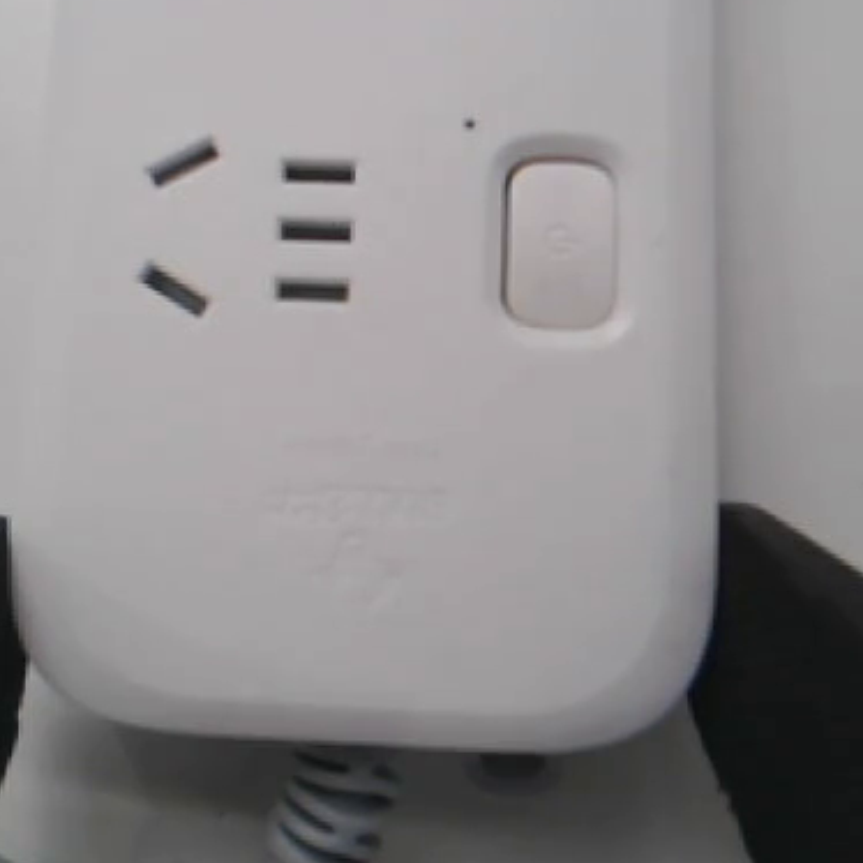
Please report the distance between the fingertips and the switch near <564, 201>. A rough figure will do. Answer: It's 50 mm.
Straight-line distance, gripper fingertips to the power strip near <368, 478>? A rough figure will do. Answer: Around 21 mm to the power strip.
